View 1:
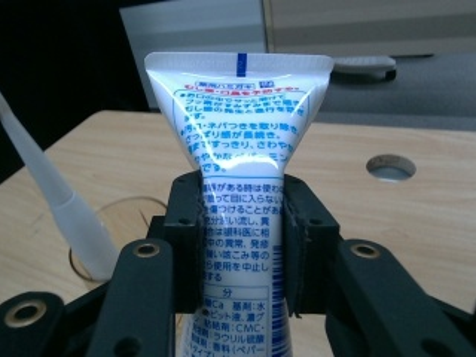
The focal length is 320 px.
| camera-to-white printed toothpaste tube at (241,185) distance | 3.6 inches. |
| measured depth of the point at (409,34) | 46.3 inches. |
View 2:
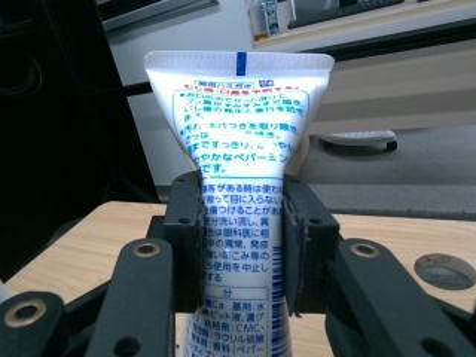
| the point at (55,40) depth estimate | 46.6 inches. |
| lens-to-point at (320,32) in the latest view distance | 44.0 inches. |
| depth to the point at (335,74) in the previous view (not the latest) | 72.3 inches. |
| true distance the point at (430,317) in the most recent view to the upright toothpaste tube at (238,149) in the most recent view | 2.3 inches. |
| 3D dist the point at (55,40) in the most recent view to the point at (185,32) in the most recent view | 20.0 inches. |
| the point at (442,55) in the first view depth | 70.7 inches. |
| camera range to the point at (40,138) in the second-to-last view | 50.3 inches. |
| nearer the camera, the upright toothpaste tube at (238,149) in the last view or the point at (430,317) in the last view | The point at (430,317) in the last view. |
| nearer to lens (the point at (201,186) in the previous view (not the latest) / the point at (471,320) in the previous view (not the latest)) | The point at (471,320) in the previous view (not the latest). |
